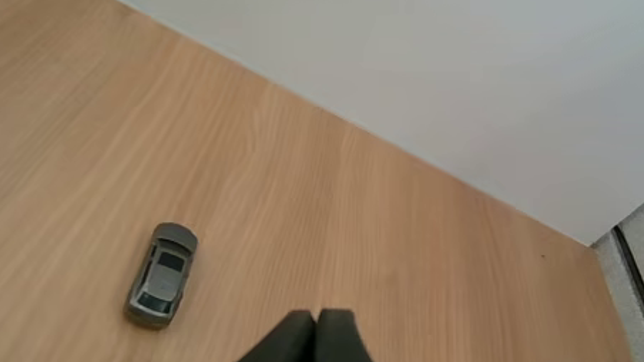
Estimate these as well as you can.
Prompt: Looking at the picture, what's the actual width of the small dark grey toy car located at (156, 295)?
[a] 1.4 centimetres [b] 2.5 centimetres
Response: b

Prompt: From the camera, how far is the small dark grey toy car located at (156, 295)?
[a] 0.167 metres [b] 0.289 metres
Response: b

